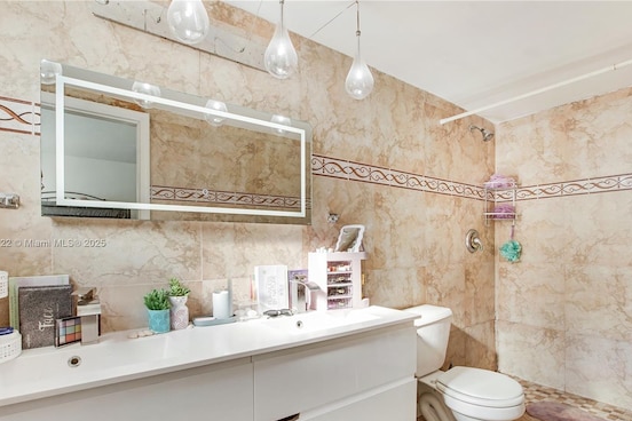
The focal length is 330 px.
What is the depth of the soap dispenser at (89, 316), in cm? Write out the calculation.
Edges: (87, 289), (91, 343)
True span: about 18.6 cm
Span in pixels = sqrt((91 - 87)^2 + (343 - 289)^2) = 54 px
Depth = focal length * true span / span in pixels = 330 * 18.6 / 54 = 113.7 cm
